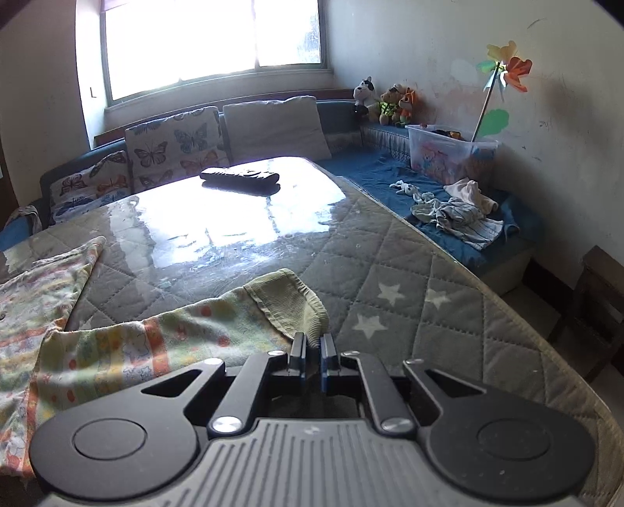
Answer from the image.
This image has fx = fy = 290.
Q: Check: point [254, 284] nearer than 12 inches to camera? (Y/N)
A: Y.
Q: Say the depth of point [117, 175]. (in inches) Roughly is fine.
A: 56 inches.
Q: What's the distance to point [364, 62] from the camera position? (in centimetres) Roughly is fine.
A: 184 centimetres.
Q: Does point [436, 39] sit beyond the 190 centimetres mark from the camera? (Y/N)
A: N.
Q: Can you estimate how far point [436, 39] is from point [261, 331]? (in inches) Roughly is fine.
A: 72 inches.
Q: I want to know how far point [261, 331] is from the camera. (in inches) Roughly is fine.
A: 7 inches.
